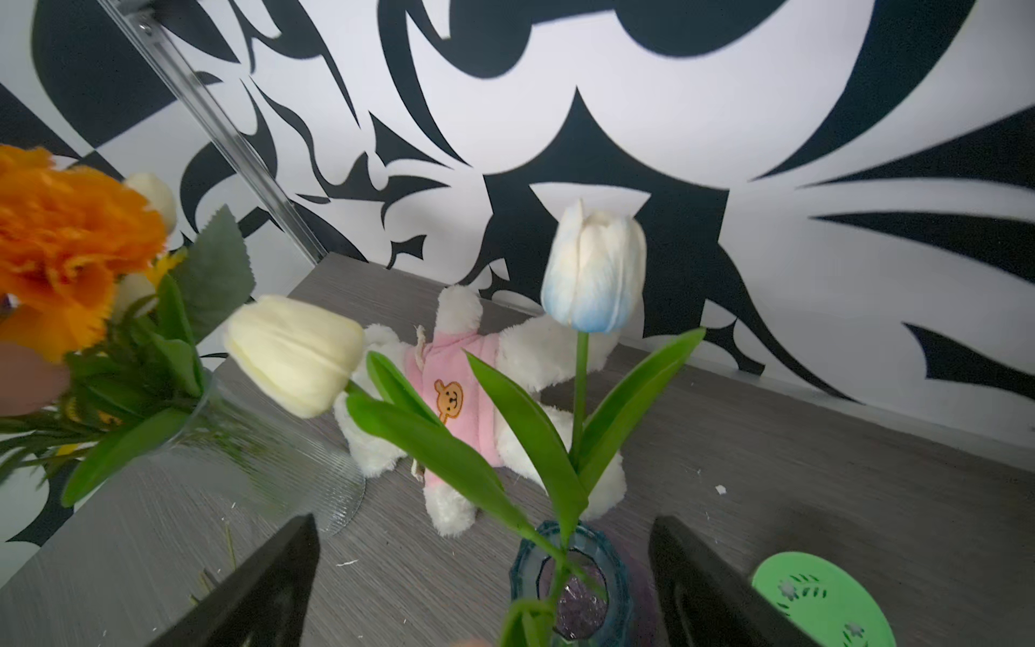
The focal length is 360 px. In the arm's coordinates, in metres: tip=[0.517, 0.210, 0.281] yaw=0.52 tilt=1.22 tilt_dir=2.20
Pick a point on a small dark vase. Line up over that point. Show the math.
Small dark vase: at (594, 621)
Going straight down, the gripper lands at: (567, 606)
Error right in the image ≈ 0.013 m
Error up in the image ≈ -0.006 m
Image right, in the arm's axes = (cos(yaw), sin(yaw)) = (cos(0.52), sin(0.52)) = (0.868, 0.497)
Image up, in the arm's axes = (-sin(yaw), cos(yaw)) = (-0.497, 0.868)
Move = error right × image right + error up × image up = 0.013 × (0.868, 0.497) + (-0.006) × (-0.497, 0.868) = (0.014, 0.001) m
Target = tip + move = (0.517, 0.210) + (0.014, 0.001) = (0.531, 0.211) m
Distance to move = √(0.014² + 0.001²) = 0.014 m
Lined up before the move (within 0.02 m)? 0.014 < 0.02, so yes
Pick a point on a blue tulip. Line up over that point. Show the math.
Blue tulip: at (598, 252)
Going straight down, the gripper lands at: (567, 606)
Error right in the image ≈ 0.039 m
Error up in the image ≈ 0.072 m
Image right, in the arm's axes = (cos(yaw), sin(yaw)) = (cos(0.52), sin(0.52)) = (0.868, 0.497)
Image up, in the arm's axes = (-sin(yaw), cos(yaw)) = (-0.497, 0.868)
Move = error right × image right + error up × image up = 0.039 × (0.868, 0.497) + 0.072 × (-0.497, 0.868) = (-0.002, 0.082) m
Target = tip + move = (0.517, 0.210) + (-0.002, 0.082) = (0.515, 0.292) m
Distance to move = √((-0.002)² + 0.082²) = 0.082 m
Lined up before the move (within 0.02 m)? 0.082 ≥ 0.02, so no
